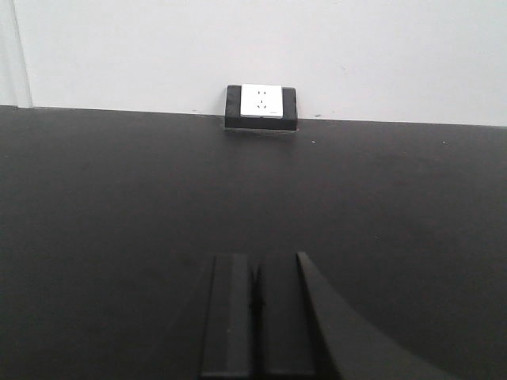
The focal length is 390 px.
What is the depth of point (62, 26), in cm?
77.6
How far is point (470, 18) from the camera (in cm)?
77.2
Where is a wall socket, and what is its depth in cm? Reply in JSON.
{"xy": [261, 99], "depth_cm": 79.2}
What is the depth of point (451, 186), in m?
0.577
